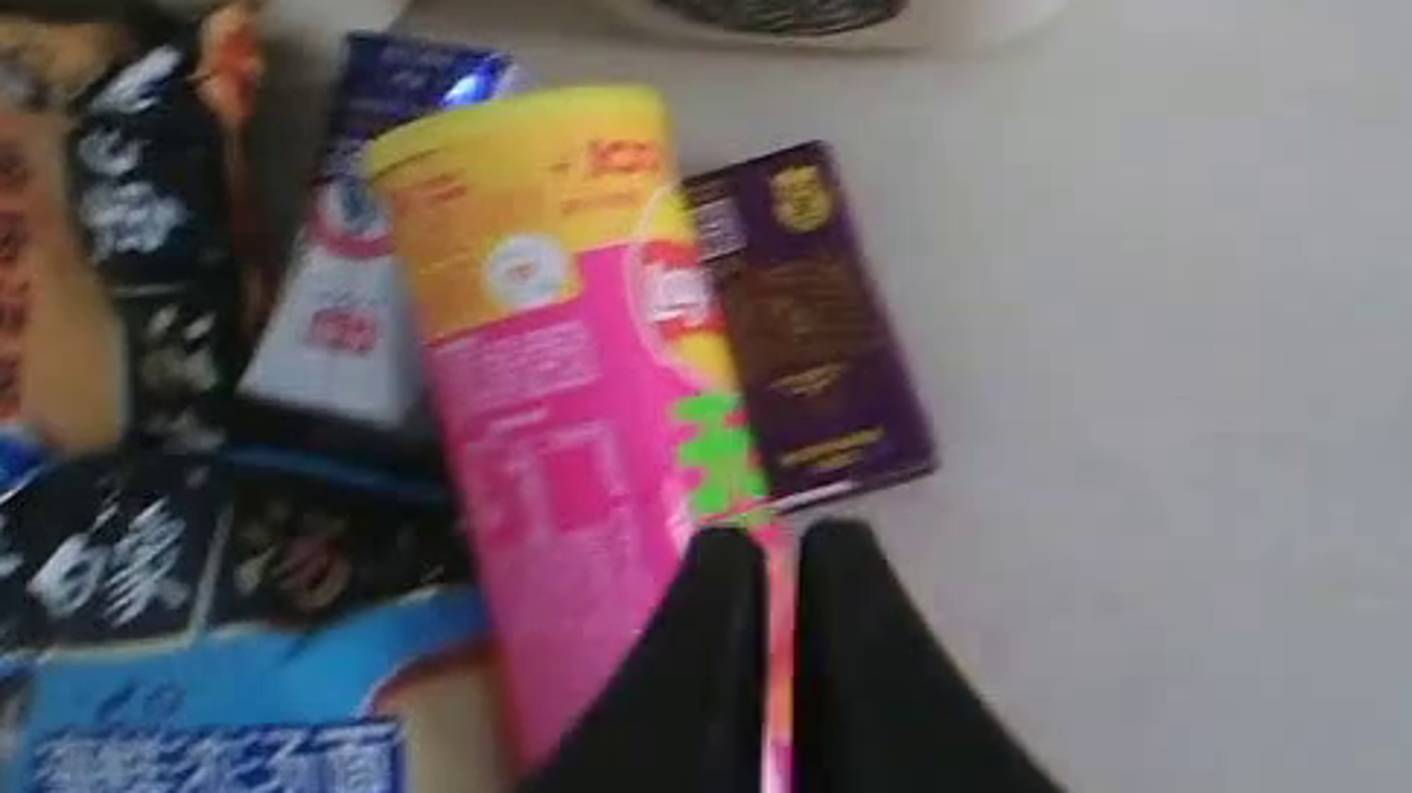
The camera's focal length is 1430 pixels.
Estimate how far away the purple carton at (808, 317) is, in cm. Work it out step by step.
Actual size ~ 9.0 cm
Endpoints: (762, 155), (859, 494)
Size in the image = sqrt((859 - 762)**2 + (494 - 155)**2) = 353 px
Distance = focal length * actual size / size in the image = 1430 * 9.0 / 353 = 36.5 cm
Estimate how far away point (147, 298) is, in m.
0.360
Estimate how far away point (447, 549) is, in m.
0.337
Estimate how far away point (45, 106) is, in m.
0.369
